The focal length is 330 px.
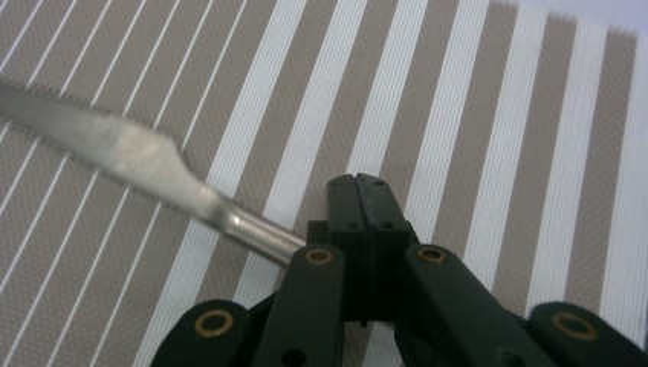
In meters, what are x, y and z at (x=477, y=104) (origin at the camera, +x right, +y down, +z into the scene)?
(0.056, -0.029, 0.121)

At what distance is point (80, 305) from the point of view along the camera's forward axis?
0.346 ft

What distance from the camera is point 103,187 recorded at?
11.3 centimetres

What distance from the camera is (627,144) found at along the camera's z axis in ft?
0.39

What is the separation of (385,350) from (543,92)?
107mm

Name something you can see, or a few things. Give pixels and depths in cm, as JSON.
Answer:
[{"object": "metal knife", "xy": [130, 158], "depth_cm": 11.5}, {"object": "striped placemat", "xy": [476, 115], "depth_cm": 12.0}]

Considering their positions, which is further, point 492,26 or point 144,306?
point 492,26

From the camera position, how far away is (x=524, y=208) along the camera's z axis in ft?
0.37

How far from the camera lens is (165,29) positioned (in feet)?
0.41

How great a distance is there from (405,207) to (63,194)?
0.12 metres

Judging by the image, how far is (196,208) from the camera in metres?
0.11

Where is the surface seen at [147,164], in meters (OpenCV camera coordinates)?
(-0.061, -0.007, 0.115)

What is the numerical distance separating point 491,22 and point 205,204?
0.416ft

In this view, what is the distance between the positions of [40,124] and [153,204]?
52 millimetres

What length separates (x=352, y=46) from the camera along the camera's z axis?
0.410 feet

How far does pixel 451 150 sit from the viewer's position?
117 millimetres
